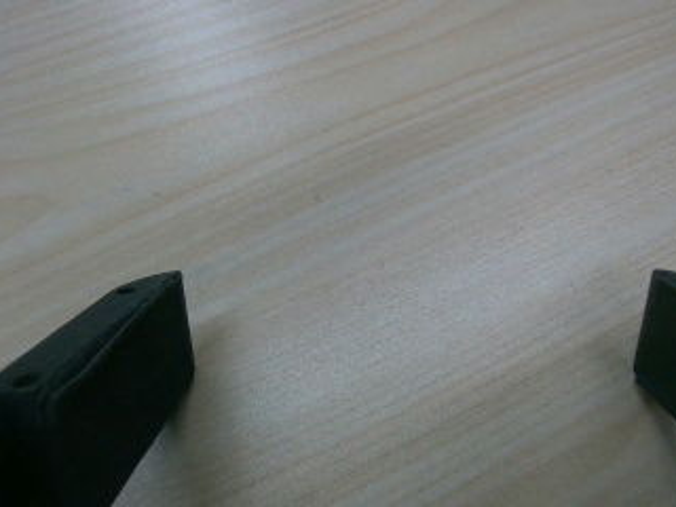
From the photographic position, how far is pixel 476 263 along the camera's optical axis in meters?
0.139

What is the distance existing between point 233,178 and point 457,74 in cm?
9.3

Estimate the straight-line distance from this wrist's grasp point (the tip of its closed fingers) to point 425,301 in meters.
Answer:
0.024

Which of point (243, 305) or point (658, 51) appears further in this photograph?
point (658, 51)

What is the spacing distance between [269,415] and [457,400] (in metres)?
0.051

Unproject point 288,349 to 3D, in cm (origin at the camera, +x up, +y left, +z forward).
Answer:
(-2.7, 1.4, 13.1)

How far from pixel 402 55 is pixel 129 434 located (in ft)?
0.525

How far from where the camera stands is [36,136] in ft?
0.568

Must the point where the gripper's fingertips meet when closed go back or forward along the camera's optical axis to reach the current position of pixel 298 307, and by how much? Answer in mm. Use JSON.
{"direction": "forward", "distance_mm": 24}

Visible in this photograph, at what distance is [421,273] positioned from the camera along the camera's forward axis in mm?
138

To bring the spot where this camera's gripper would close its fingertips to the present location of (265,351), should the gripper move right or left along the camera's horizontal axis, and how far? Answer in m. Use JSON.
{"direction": "left", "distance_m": 0.039}

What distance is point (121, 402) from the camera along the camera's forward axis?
2.98 inches

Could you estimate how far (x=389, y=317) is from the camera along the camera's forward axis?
0.437 feet

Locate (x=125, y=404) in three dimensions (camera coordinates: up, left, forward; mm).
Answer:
(-24, 34, 76)

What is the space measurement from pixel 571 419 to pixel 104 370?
0.110m

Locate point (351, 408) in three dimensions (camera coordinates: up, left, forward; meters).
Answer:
(-0.042, -0.004, 0.123)

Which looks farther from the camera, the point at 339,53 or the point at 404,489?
the point at 339,53

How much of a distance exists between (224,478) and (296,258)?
0.207 ft

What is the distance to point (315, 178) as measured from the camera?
6.16 inches

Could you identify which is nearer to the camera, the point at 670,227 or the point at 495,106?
the point at 670,227

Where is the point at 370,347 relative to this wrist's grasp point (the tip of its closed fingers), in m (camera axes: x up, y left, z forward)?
(-0.019, 0.010, 0.017)

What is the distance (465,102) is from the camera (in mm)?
167

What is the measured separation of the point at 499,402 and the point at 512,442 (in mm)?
10

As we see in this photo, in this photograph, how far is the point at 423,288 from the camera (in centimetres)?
13.6

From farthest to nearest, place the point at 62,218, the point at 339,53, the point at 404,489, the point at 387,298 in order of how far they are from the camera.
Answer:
the point at 339,53 → the point at 62,218 → the point at 387,298 → the point at 404,489

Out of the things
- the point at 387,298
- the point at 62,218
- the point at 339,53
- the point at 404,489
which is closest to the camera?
the point at 404,489

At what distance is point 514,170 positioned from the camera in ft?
0.501
